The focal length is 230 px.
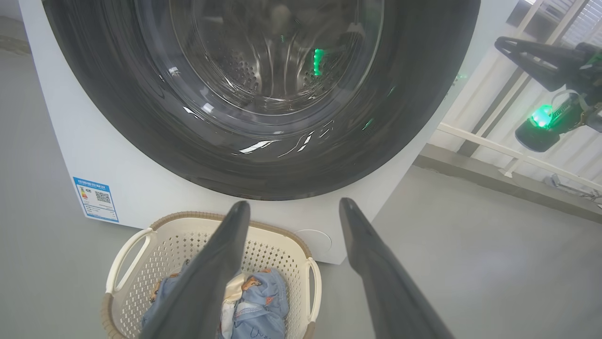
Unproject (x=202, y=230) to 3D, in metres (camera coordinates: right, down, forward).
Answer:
(-0.197, 0.095, 0.455)

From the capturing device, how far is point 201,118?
346mm

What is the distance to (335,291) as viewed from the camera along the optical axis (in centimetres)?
55.8

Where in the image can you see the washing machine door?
[117, 94]

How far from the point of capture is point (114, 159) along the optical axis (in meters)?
0.390

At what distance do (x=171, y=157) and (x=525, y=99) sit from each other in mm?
1812

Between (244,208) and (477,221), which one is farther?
(477,221)

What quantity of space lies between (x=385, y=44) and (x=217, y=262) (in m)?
0.308

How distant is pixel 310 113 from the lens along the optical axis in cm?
36.8

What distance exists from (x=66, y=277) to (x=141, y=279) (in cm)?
17.6

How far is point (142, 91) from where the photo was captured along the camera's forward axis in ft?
1.007

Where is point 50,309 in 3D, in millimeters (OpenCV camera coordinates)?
(-427, 213, 360)

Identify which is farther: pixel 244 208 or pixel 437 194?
pixel 437 194

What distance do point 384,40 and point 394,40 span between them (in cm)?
1.2

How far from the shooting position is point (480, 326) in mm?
604

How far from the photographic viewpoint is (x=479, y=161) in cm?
158.1

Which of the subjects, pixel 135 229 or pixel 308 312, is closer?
pixel 308 312

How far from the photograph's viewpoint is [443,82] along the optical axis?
0.274 metres
